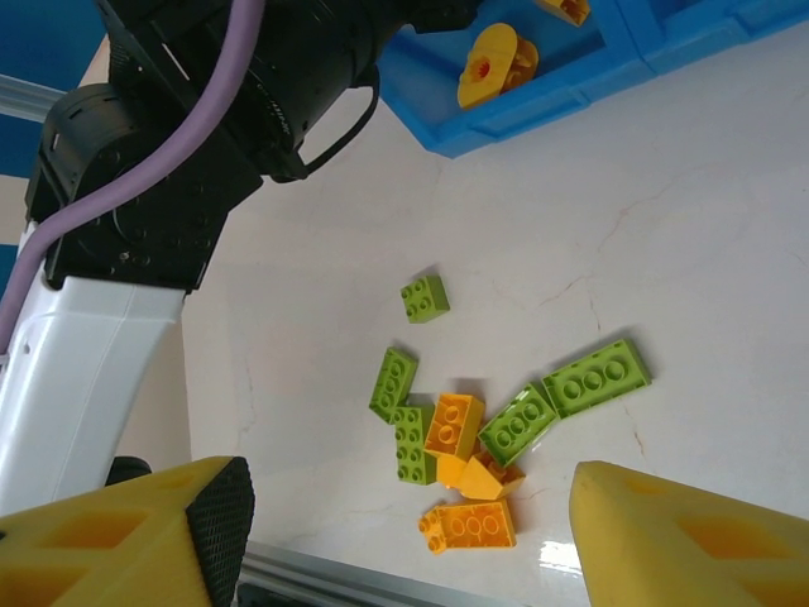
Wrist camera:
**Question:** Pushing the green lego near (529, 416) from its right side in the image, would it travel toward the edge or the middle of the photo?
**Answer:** the middle

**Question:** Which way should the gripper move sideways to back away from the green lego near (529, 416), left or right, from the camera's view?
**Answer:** left

